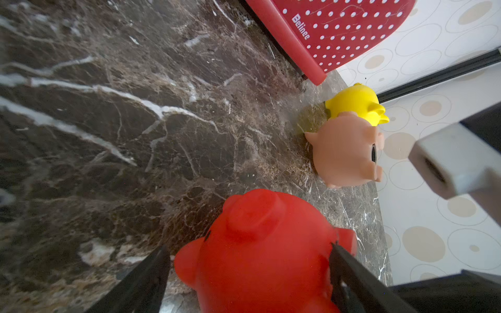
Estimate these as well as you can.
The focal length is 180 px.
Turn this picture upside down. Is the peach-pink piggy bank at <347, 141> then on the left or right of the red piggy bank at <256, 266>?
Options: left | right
left

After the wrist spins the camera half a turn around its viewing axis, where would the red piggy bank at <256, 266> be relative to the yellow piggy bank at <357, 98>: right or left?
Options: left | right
right

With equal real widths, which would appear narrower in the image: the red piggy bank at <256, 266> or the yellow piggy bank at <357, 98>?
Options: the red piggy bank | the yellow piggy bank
the yellow piggy bank

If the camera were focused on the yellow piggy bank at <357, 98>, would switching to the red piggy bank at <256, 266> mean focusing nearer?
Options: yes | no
yes

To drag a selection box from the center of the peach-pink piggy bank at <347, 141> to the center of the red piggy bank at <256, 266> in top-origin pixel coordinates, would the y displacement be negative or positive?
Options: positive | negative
positive

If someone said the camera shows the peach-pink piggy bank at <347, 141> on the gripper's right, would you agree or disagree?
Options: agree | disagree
agree

